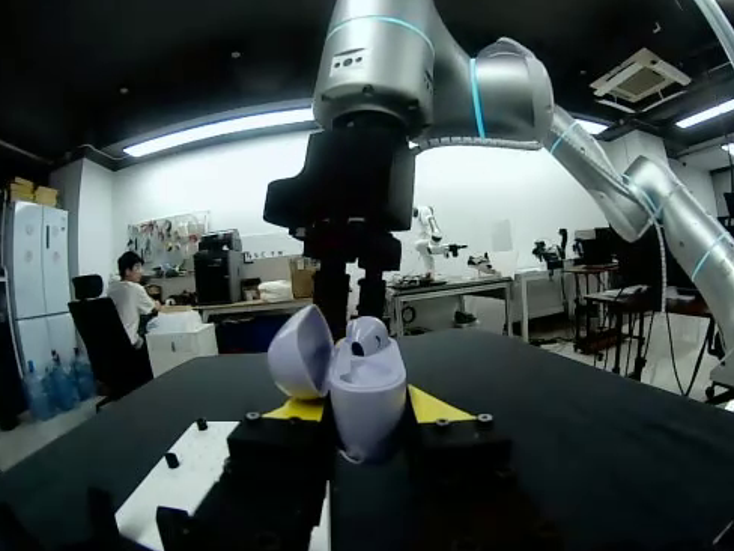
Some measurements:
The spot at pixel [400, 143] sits 0.213 metres from the camera.
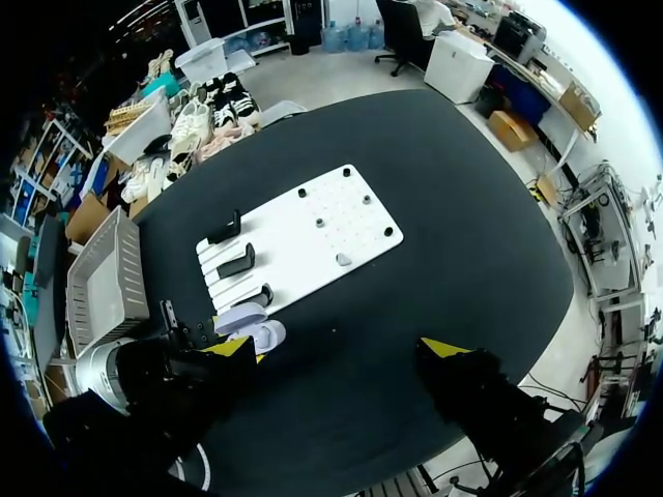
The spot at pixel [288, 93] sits 1.539 metres from the camera.
